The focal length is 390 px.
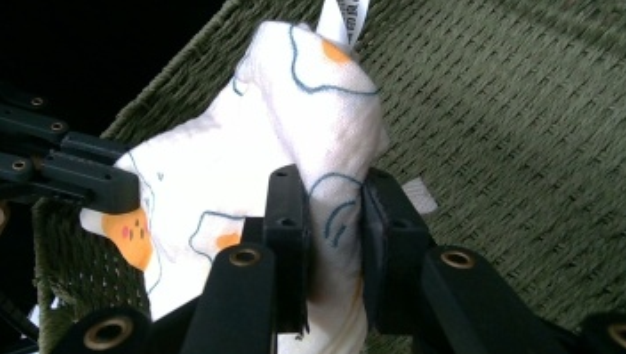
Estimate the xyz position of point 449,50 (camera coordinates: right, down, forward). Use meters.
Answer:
(0.101, -0.095, 0.293)

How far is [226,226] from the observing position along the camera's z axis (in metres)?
0.115

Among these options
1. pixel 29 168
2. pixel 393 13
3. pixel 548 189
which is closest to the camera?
pixel 29 168

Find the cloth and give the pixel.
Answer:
[269,148]

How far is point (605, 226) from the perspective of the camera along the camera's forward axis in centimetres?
20.3

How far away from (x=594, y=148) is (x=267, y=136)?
19.8 centimetres

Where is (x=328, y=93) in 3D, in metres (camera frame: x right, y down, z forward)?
(0.003, -0.019, 0.088)

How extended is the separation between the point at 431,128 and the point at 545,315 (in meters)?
0.130

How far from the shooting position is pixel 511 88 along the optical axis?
25.8 centimetres

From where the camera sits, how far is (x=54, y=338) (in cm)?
20.7

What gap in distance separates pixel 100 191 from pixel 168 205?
4.9 centimetres

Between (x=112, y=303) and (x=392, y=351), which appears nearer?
(x=392, y=351)

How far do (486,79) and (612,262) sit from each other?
13.3 centimetres

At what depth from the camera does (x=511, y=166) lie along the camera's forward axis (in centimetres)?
23.7

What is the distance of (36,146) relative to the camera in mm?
178

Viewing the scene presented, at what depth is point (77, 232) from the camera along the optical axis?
281mm

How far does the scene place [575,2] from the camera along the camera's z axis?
0.261 metres

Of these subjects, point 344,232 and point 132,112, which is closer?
point 344,232
